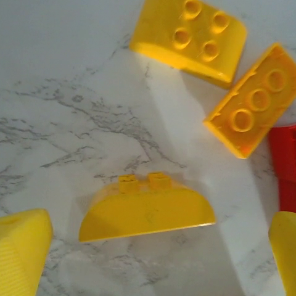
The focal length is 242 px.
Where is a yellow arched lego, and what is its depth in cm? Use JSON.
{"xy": [146, 213], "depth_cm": 10.9}
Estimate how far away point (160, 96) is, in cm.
14.1
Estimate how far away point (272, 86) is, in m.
0.143
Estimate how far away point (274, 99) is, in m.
0.142
